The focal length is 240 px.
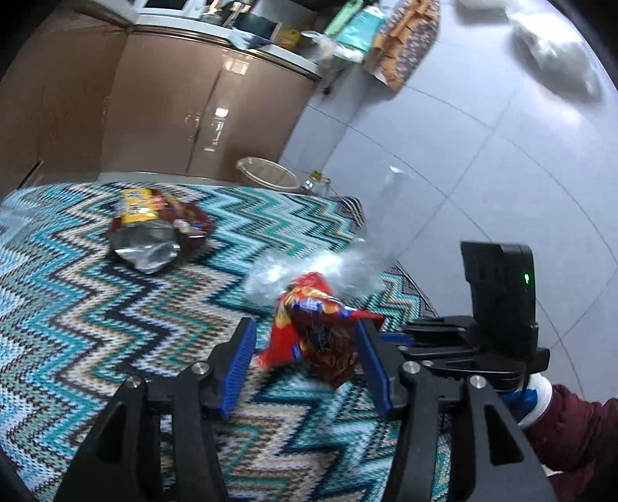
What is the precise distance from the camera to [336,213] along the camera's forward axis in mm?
418

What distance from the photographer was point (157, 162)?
0.867 m

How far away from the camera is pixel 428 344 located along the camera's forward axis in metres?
0.186

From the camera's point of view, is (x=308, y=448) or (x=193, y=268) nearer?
(x=308, y=448)

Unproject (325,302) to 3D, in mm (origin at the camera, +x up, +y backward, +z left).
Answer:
(-24, -135, -11)

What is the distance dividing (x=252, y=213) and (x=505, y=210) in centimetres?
69.8

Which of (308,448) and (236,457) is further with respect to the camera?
(308,448)

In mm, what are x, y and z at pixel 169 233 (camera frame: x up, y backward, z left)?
(22, -166, 109)

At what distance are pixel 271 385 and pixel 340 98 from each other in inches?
42.61

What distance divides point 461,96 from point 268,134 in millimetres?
886

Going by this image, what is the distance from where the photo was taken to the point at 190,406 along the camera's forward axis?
0.187ft

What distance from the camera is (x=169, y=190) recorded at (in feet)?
0.789

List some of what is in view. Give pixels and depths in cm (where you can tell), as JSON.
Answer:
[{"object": "grey tiled floor", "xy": [483, 155], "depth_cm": 54.1}, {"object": "bin", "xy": [270, 178]}, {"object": "red snack bag", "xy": [315, 328], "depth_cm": 13.7}, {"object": "dark snack bag", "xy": [155, 232], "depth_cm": 15.6}]

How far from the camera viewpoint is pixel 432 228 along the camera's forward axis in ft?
2.343

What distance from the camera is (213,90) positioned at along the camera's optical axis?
0.746 metres

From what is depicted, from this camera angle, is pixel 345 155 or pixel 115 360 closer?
pixel 115 360

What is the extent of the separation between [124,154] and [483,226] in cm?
139.9

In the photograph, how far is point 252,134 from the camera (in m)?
1.002
